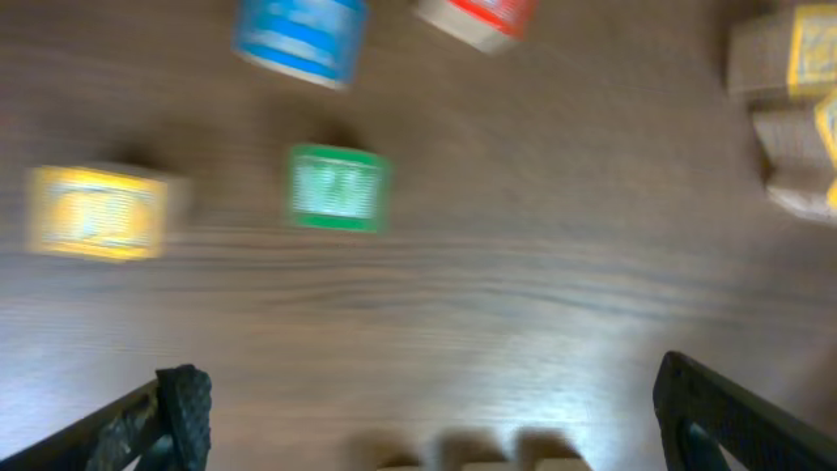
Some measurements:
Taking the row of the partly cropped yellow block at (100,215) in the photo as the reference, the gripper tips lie below it.
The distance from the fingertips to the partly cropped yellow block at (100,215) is 0.133 m.
